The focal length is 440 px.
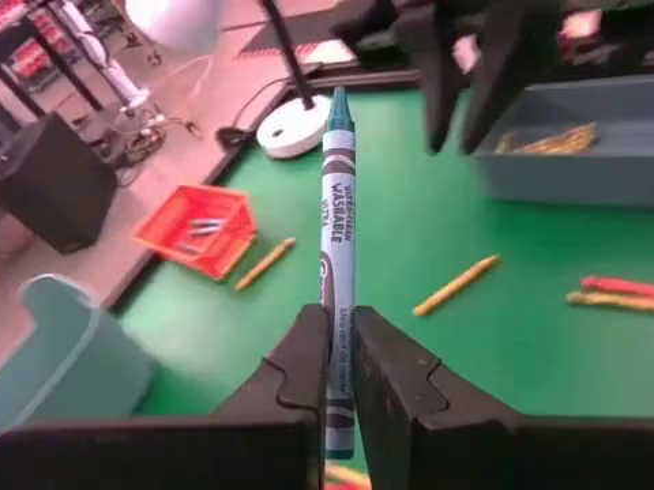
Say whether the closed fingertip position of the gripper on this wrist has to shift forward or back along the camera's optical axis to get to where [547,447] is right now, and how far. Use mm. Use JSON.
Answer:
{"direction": "back", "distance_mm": 73}

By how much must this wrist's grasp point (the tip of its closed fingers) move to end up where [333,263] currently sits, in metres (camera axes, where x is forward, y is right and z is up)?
(-0.004, -0.002, 0.016)

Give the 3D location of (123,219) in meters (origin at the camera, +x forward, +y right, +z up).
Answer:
(2.476, -1.178, 0.146)

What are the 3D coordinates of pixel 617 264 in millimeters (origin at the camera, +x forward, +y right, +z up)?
(387, 246, -17)

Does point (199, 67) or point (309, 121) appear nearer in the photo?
point (309, 121)

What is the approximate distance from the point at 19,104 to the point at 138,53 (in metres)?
1.528

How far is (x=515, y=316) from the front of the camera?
0.391 m

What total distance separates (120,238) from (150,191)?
0.369m

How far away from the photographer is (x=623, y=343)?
1.136ft

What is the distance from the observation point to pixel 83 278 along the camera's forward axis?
223.9 centimetres

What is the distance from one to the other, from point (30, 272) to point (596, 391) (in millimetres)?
2902

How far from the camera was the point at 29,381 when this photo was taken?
52.0 centimetres

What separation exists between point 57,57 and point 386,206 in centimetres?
358.7

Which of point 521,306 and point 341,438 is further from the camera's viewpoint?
point 521,306

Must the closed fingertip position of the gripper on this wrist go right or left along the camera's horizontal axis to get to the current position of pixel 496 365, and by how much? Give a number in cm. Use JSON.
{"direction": "right", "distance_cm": 13.6}

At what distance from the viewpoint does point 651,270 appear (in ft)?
1.229

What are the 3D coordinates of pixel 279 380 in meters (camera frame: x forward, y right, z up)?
(0.067, -0.007, -0.021)

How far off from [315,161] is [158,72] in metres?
3.795

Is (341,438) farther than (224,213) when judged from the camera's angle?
No

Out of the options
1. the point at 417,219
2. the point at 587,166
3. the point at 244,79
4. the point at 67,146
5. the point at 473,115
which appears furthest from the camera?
the point at 244,79

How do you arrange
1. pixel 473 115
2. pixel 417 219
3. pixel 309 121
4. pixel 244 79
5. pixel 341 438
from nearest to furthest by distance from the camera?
pixel 341 438 → pixel 473 115 → pixel 417 219 → pixel 309 121 → pixel 244 79

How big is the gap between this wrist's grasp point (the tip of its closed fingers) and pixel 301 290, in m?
0.393

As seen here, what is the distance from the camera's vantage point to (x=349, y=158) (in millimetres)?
111

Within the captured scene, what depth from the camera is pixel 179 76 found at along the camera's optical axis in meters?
3.609

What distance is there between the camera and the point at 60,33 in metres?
3.230

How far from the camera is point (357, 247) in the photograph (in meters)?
0.512

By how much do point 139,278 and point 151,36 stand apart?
0.329 metres
